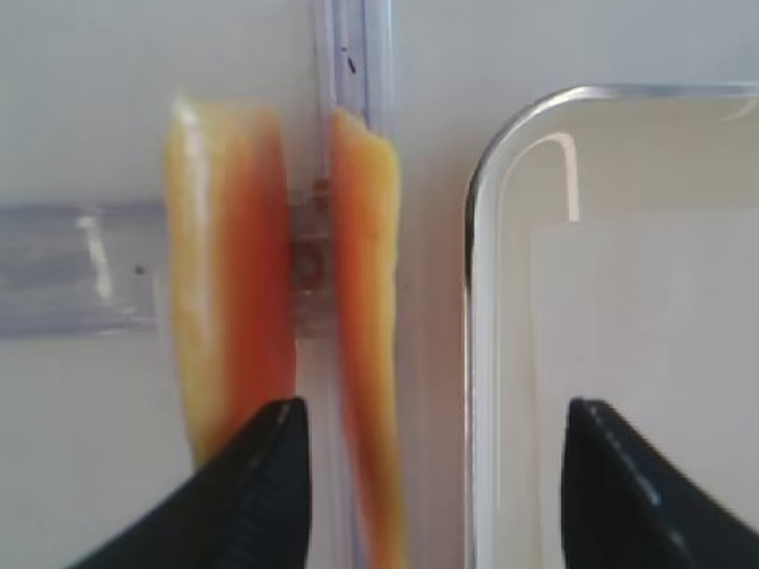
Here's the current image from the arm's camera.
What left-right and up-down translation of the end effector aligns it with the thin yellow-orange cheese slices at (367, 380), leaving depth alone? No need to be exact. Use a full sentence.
Before approaching the thin yellow-orange cheese slices at (367, 380), the arm must first move 1 cm to the left and 1 cm up.
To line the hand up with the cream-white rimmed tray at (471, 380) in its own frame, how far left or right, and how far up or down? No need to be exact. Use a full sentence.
To center the cream-white rimmed tray at (471, 380) on the tool axis, the gripper moves 1 cm to the right and 4 cm down.
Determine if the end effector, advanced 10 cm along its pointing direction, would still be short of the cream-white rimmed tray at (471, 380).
no
